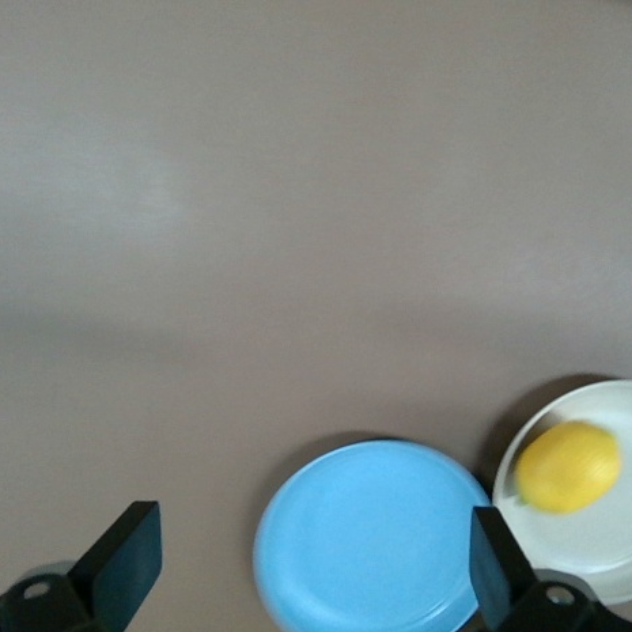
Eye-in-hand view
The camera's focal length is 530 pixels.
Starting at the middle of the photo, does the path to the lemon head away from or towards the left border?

away from

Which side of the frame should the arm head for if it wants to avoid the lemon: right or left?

left

